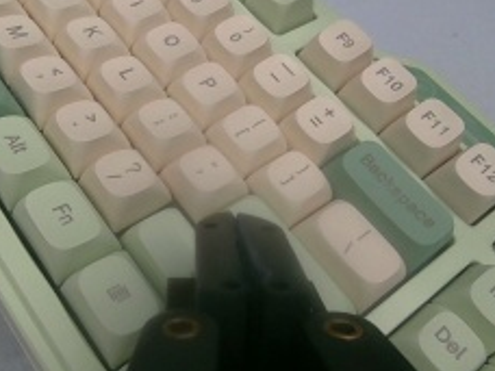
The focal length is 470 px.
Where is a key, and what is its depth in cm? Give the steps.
Position in the image: (352, 250)
Edges: (320, 212), (386, 292)
Apparent size = sqrt((386 - 320)**2 + (292 - 212)**2) = 104 px
Real size ~ 2.5 cm
Depth = focal length * real size / apparent size = 470 * 2.5 / 104 = 11.3 cm
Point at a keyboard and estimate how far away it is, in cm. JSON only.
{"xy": [111, 109], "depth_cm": 13.0}
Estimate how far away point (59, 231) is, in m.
0.107
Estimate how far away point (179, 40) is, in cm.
14.1
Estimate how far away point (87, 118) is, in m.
0.123
